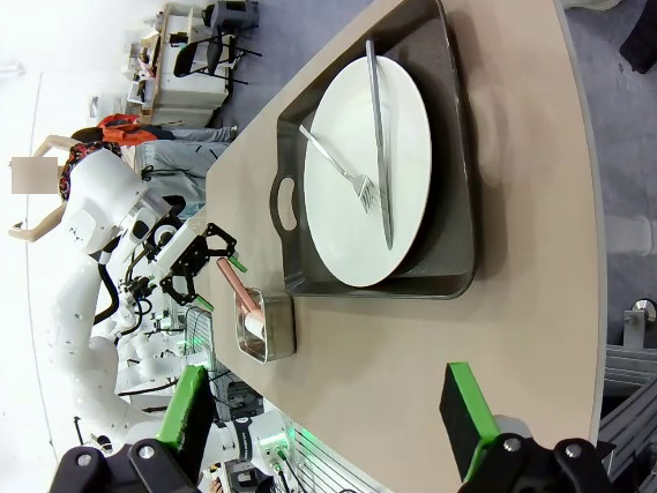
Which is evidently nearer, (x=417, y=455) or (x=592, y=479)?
(x=592, y=479)

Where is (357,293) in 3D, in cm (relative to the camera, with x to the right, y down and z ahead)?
(3.2, 5.3, 46.6)

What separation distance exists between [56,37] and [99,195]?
183.74 inches

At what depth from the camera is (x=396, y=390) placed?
0.445m

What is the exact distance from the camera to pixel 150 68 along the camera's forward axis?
3.669m

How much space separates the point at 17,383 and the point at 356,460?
4.403 m

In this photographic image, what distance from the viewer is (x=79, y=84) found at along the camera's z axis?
150.55 inches

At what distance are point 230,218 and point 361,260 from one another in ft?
2.113

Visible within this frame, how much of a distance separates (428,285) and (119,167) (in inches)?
20.91

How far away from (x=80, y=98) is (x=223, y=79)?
1659 mm

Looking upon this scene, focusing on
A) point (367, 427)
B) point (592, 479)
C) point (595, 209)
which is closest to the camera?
point (592, 479)

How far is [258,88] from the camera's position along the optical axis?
3463 millimetres

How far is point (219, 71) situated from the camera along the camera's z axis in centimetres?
390.5

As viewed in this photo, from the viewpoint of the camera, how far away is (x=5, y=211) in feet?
11.208

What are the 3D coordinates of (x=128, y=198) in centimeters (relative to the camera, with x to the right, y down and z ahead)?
(-31.9, -8.0, 61.5)

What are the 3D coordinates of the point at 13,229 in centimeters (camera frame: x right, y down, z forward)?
(-136.8, -9.1, 145.3)

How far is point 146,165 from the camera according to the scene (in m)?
1.763

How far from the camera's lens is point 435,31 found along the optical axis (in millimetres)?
366

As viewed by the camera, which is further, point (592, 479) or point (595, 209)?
point (595, 209)

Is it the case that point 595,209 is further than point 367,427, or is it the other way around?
point 367,427

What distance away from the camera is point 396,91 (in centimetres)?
40.2

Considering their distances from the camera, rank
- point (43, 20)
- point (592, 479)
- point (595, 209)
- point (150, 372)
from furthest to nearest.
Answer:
point (43, 20)
point (150, 372)
point (595, 209)
point (592, 479)

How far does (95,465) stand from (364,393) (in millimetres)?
450
